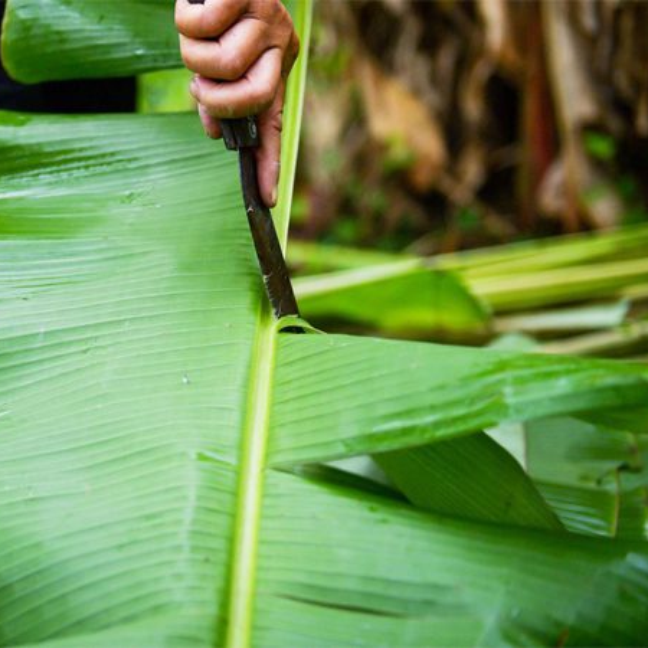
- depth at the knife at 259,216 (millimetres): 908
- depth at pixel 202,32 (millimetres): 863
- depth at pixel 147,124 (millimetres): 1078
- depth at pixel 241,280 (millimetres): 940
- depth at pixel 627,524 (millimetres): 997
